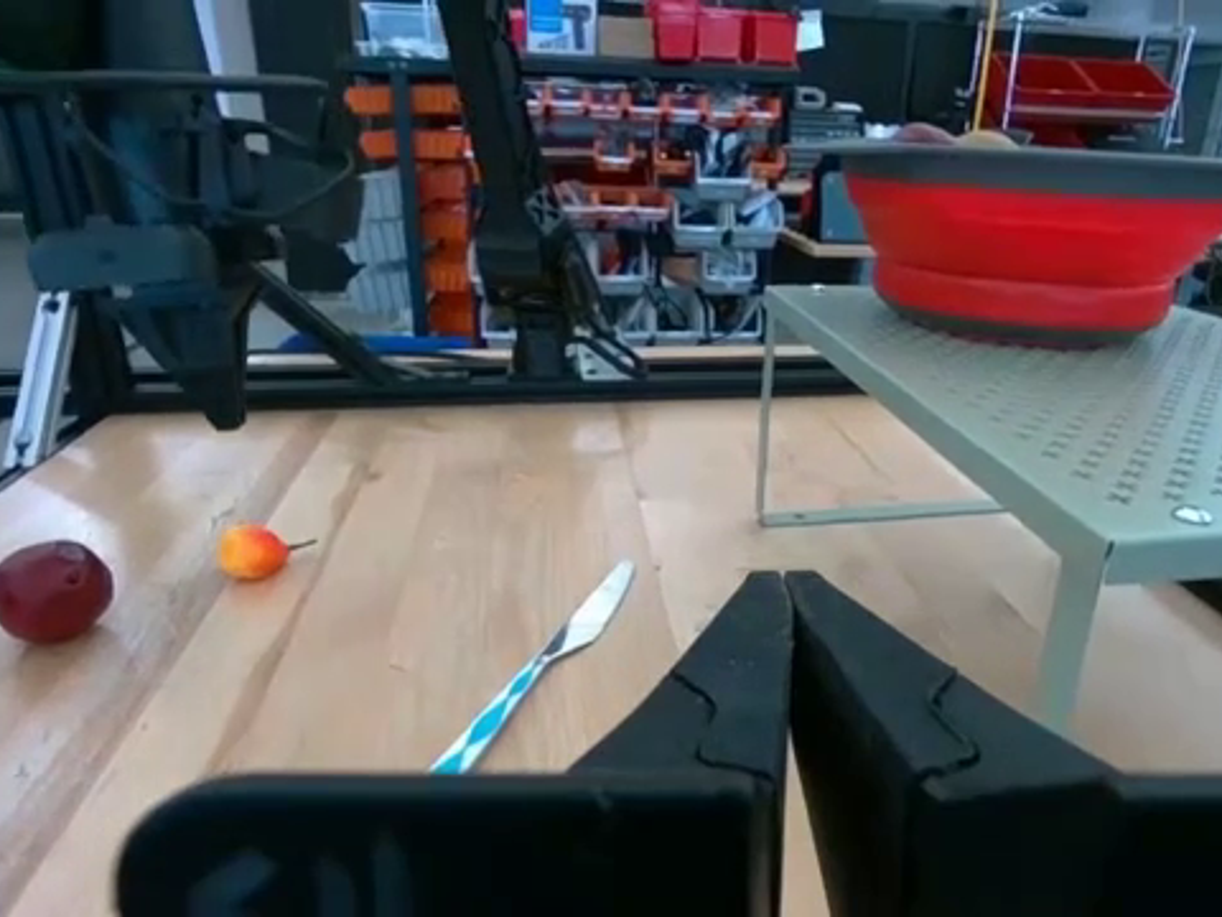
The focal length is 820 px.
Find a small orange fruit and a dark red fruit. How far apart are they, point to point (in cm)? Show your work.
Small orange fruit: at (255, 551), depth ~ 44.5 cm
Dark red fruit: at (52, 576), depth ~ 37.8 cm
Offset in the image plane ~ 6.0 cm
Depth offset = 44.5 - 37.8 = 6.7 cm
Straight-line distance = sqrt(offset in the image plane**2 + depth offset**2) = sqrt(6.0**2 + 6.7**2) = 9.0 cm
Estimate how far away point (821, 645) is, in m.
0.081
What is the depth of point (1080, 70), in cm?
512.1
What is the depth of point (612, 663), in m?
0.392
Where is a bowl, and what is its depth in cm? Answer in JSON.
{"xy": [1037, 243], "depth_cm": 33.0}
